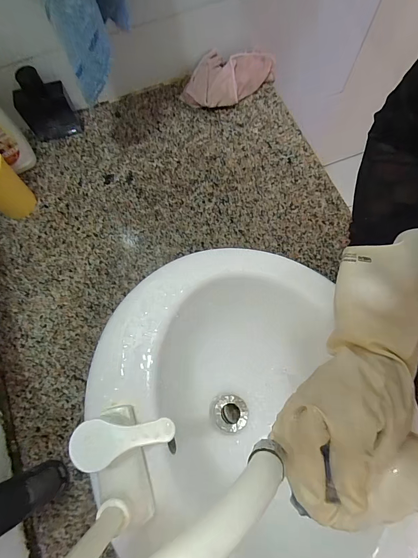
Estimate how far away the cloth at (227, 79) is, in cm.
59.8
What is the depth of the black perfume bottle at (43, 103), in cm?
54.0
